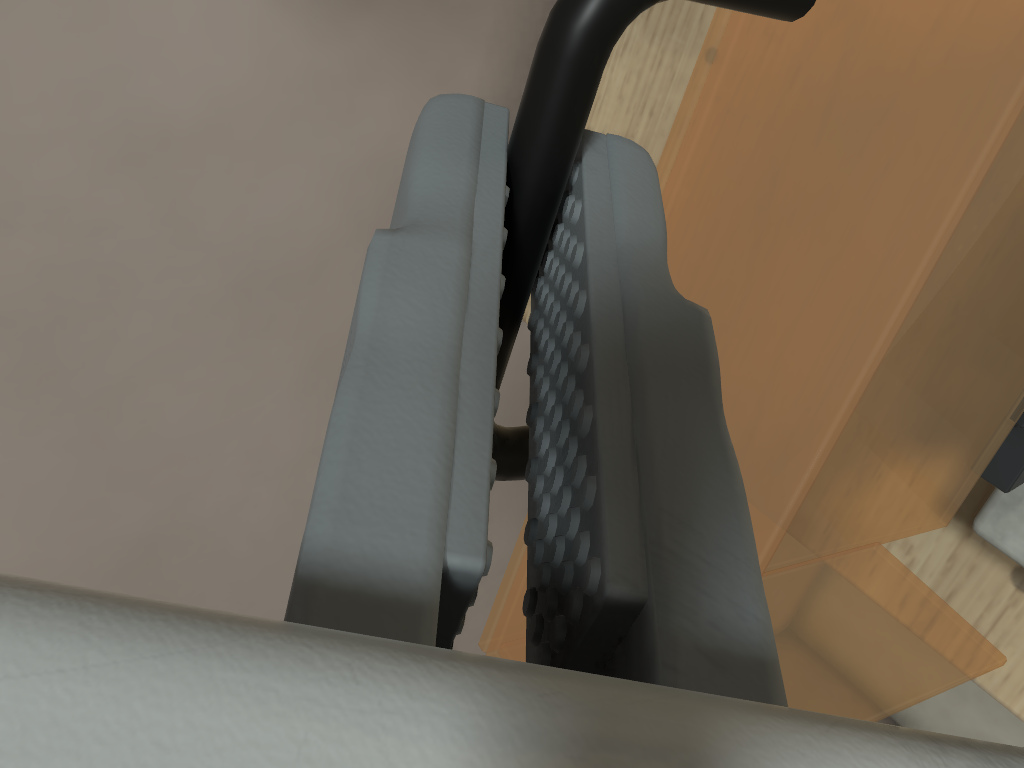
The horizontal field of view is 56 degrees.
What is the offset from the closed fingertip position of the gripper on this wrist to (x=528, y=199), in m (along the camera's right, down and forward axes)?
(0.000, 0.016, -0.029)

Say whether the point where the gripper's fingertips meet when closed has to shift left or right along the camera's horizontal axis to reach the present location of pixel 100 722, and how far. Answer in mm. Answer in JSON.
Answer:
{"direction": "left", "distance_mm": 20}

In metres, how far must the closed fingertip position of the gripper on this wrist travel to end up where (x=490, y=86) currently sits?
0.366

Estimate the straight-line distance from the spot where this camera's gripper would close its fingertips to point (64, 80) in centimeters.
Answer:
27.8

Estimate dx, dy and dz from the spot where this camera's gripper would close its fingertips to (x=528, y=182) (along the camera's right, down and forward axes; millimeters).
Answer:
(0, 15, -30)

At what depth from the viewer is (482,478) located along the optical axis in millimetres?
76

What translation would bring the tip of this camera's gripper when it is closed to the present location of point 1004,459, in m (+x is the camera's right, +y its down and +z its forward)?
(0.137, 0.059, 0.132)

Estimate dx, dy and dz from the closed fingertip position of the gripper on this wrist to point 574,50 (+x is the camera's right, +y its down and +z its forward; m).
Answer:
(0.005, 0.002, -0.038)

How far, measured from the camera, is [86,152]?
0.374 m

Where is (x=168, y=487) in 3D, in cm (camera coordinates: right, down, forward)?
(-17.7, 5.3, 50.0)

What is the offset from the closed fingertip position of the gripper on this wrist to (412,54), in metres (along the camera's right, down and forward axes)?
(-0.047, -0.114, 0.306)

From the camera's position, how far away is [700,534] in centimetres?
7.7

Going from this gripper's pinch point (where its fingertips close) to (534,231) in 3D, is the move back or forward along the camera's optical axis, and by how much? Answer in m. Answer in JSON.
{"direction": "back", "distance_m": 0.027}

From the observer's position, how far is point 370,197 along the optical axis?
47.9cm

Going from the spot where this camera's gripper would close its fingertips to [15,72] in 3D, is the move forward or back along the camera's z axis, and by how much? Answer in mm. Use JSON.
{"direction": "forward", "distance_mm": 200}

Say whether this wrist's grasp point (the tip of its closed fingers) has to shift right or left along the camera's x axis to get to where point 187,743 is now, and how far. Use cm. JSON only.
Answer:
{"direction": "left", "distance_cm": 1.6}

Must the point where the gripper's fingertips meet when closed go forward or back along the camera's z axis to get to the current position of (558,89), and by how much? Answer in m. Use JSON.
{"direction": "back", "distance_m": 0.036}

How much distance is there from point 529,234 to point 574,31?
0.023 metres
